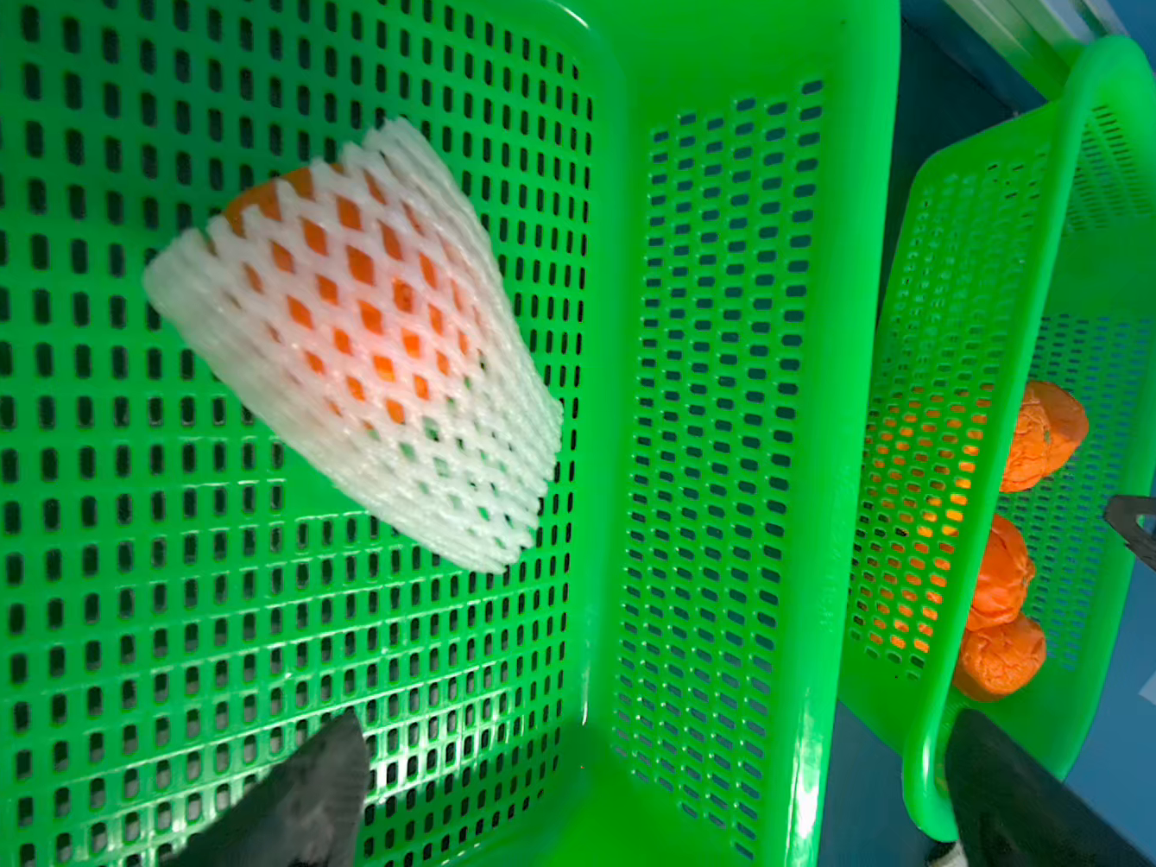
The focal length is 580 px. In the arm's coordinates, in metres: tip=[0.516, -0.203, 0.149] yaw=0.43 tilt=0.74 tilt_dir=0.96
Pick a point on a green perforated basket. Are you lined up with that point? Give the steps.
Green perforated basket: at (135, 15)
Spot straight below the gripper: (467, 549)
Error right in the picture ≈ -0.062 m
Error up in the picture ≈ 0.127 m
Picture right, in the arm's axes = (cos(yaw), sin(yaw)) = (cos(0.43), sin(0.43)) = (0.909, 0.417)
Picture up, in the arm's axes = (-sin(yaw), cos(yaw)) = (-0.417, 0.909)
Move = error right · picture right + error up · picture up = -0.062 · (0.909, 0.417) + 0.127 · (-0.417, 0.909) = (-0.109, 0.090) m
Target = tip + move = (0.516, -0.203) + (-0.109, 0.090) = (0.407, -0.113) m
Distance to move = √((-0.109)² + 0.090²) = 0.141 m
Lined up (within 0.02 m)? 0.141 ≥ 0.02, so no
